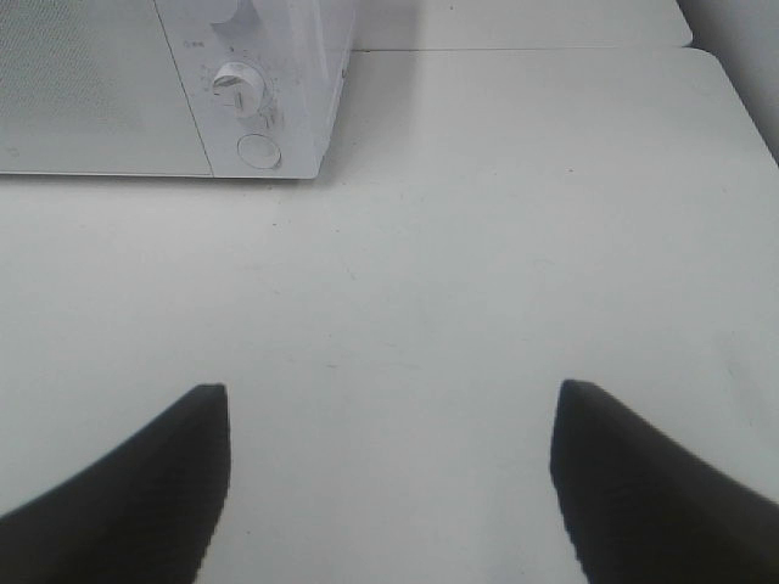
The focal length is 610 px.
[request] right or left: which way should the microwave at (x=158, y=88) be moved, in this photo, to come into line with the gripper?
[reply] right
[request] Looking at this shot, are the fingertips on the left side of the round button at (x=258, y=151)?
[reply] no
